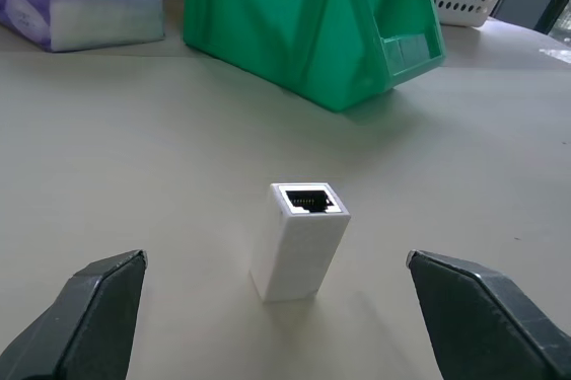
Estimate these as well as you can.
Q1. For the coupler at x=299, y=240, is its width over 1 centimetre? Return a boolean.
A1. True

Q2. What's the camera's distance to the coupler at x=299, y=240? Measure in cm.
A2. Approximately 11.5 centimetres.

